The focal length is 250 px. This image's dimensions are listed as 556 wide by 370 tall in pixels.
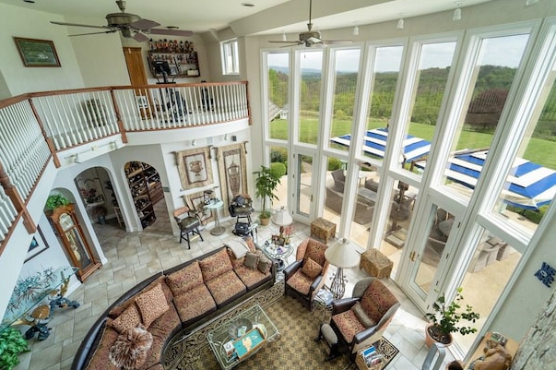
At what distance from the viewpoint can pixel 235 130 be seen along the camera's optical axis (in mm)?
6854

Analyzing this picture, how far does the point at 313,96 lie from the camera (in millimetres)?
6290

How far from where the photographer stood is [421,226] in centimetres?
470

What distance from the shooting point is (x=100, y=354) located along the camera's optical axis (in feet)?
11.4

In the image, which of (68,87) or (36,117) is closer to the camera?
(36,117)

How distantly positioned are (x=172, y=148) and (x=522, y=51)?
6.57m

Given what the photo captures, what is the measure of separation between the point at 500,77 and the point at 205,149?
6.10 metres

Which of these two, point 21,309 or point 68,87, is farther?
point 68,87

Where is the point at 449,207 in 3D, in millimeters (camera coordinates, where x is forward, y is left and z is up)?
(4053, -2772, -356)

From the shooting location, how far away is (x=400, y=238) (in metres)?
5.78

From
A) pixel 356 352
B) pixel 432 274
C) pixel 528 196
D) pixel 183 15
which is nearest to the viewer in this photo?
pixel 528 196

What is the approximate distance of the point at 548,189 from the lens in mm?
2928

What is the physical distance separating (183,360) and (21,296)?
2.99 metres

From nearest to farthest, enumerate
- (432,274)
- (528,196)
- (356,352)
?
(528,196)
(356,352)
(432,274)

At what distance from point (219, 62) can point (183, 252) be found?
232 inches

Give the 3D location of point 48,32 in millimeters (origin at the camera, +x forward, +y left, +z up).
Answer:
(5320, 4706, 3125)

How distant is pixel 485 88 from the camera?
3.53 m

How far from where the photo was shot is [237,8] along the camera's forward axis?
514cm

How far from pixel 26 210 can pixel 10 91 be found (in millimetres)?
3433

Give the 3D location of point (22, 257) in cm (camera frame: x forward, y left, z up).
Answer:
(265, 260, -74)

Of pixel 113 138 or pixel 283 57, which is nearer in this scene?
pixel 113 138

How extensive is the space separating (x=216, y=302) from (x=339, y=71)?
5392mm

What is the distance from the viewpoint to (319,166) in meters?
6.72
